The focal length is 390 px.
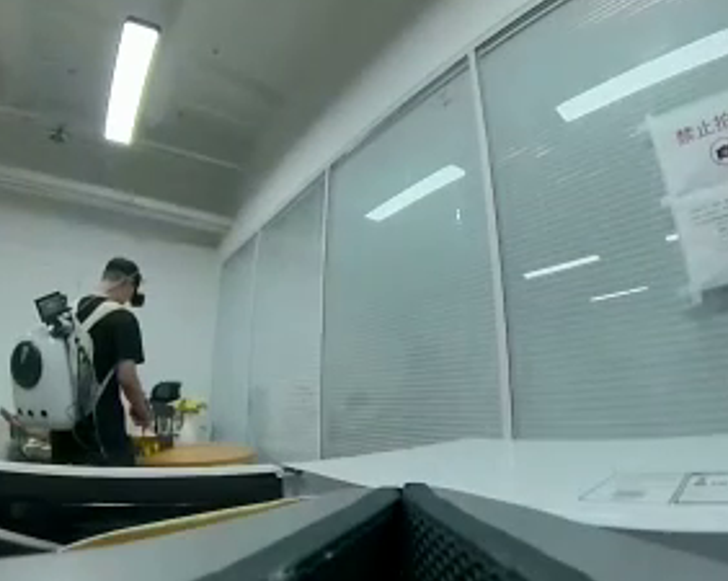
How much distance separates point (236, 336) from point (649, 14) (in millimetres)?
3142

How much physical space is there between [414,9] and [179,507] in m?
2.257

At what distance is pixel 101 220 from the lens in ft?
11.095

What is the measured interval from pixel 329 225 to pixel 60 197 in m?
2.684

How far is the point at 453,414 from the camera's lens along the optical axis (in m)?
1.183

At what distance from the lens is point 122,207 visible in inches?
128.47

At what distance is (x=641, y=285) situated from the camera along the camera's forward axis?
77.8 cm

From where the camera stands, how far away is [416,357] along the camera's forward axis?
1360 mm

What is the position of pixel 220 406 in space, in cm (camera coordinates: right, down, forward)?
(-123.5, 98.6, 321.8)

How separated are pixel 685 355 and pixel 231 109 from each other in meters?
3.692

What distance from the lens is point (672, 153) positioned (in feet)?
2.434

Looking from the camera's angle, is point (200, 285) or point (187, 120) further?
point (200, 285)

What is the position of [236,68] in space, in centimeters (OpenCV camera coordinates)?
(-105.2, -177.7, 287.8)

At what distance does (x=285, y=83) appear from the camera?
9.958 ft

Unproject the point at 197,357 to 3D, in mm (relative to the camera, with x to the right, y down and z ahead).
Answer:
(-1579, 628, 3576)

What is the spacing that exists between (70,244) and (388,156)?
3132 mm

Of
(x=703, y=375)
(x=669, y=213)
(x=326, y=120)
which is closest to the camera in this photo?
(x=703, y=375)

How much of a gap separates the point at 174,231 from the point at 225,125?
3.815 feet

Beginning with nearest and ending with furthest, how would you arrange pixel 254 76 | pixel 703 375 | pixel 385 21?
pixel 703 375 → pixel 385 21 → pixel 254 76

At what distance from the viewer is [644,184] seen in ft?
2.613

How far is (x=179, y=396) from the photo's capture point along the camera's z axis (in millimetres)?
3292

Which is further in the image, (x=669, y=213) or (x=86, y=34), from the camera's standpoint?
(x=86, y=34)

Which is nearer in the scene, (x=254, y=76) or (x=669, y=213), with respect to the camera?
(x=669, y=213)
